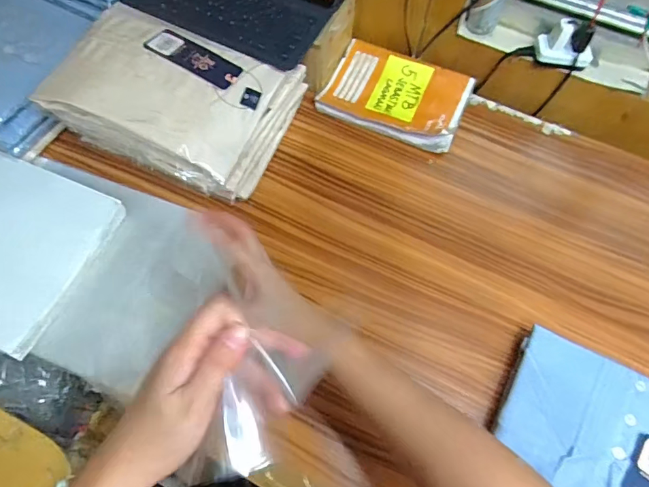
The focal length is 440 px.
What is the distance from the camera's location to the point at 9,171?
22.98 inches

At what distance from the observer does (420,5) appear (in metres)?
0.629

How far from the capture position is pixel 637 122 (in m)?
0.608

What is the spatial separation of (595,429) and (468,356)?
0.463ft

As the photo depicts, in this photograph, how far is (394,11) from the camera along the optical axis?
2.122 feet

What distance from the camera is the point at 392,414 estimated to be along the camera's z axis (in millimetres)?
342

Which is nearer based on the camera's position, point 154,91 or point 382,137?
point 154,91

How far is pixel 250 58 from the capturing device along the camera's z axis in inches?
22.46

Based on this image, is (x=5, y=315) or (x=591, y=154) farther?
(x=591, y=154)

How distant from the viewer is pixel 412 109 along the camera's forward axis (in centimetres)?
66.2

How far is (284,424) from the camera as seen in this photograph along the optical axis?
47.9cm

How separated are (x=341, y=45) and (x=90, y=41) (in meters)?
0.348

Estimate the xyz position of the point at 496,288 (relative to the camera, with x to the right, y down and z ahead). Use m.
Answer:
(0.219, 0.056, 0.563)

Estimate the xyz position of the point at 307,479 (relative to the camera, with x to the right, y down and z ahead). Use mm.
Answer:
(-18, 245, 462)

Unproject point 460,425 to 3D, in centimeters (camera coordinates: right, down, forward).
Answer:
(10.3, 13.7, 33.4)

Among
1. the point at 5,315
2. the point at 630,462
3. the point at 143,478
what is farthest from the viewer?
the point at 5,315

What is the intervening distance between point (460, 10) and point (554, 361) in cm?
47.6

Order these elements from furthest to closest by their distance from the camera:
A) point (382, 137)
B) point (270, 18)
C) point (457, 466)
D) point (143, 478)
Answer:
1. point (382, 137)
2. point (270, 18)
3. point (457, 466)
4. point (143, 478)

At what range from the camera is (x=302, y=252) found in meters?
0.577

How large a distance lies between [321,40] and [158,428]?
0.518m

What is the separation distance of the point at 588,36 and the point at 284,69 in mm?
398

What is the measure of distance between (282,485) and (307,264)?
0.816 ft

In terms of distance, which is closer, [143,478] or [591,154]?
[143,478]
